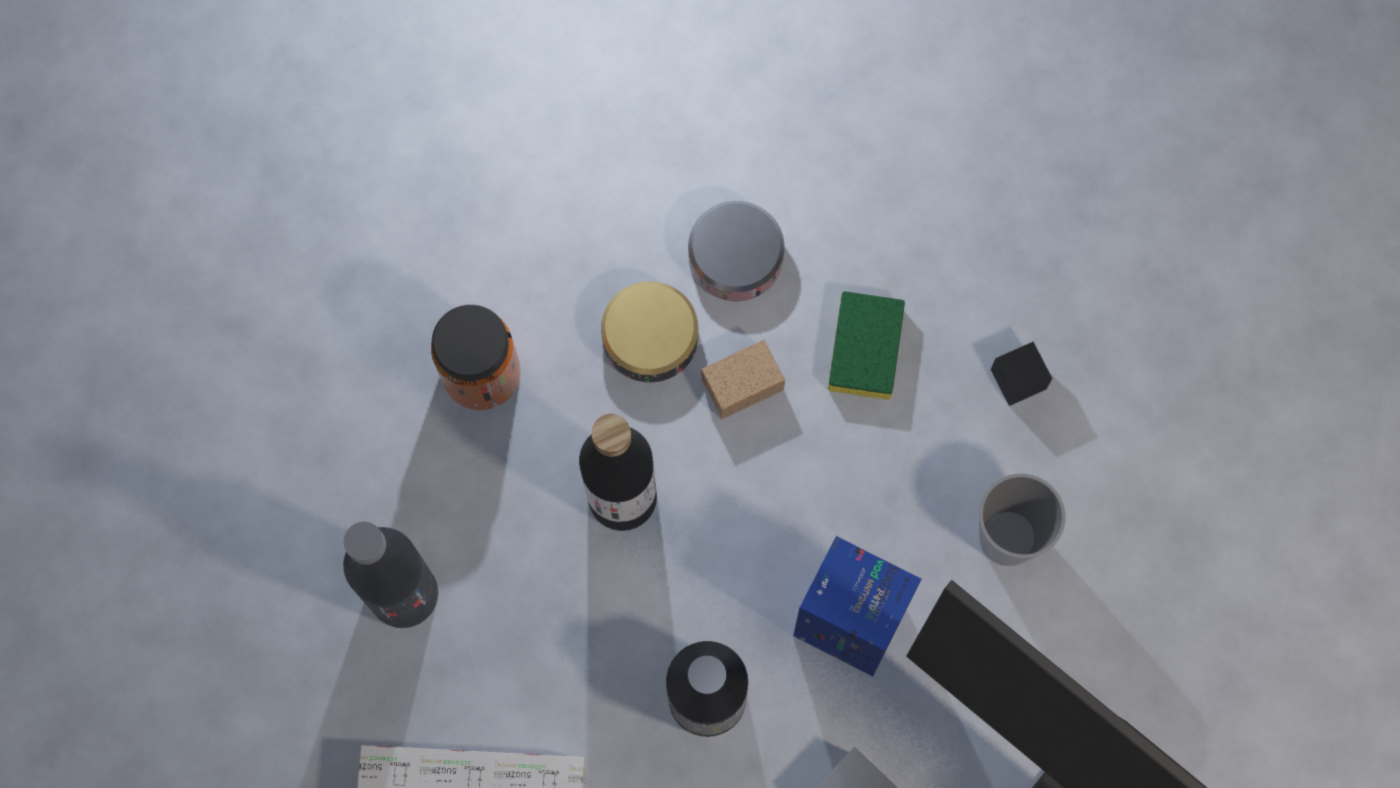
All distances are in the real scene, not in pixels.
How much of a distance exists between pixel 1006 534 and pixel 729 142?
0.43 meters

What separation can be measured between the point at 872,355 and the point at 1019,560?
225 millimetres

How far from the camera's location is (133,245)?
2.02 metres

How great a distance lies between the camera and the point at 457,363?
6.160 ft

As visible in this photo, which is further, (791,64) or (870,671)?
(791,64)

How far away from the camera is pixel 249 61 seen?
206.2cm

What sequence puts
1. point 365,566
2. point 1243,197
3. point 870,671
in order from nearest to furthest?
point 365,566 < point 870,671 < point 1243,197

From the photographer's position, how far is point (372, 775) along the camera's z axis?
1.85 m

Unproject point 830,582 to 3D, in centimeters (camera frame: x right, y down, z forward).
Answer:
(10.4, 15.0, 178.7)

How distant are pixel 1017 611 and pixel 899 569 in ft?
0.60

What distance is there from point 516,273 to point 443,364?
0.534 feet

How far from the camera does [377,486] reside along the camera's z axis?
195.8cm

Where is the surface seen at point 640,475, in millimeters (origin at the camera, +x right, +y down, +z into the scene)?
(-48, 65, 1805)

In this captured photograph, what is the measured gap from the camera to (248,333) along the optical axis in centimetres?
199.5

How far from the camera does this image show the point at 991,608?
1.93 meters

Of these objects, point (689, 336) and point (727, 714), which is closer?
point (727, 714)

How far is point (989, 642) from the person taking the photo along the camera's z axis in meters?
1.57
